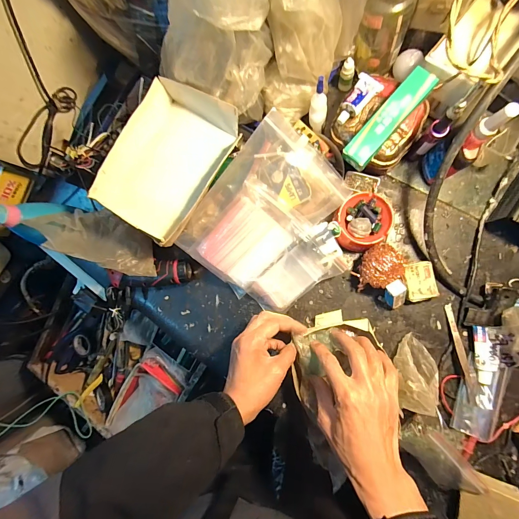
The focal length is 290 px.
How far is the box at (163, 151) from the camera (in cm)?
40.8
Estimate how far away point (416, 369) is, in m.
0.40
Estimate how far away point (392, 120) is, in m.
0.38
